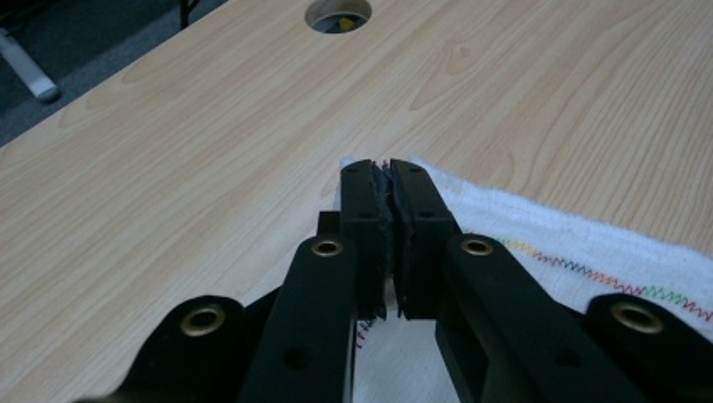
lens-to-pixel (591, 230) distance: 0.17 m.
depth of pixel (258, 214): 0.19 m.
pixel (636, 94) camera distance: 0.21 m.
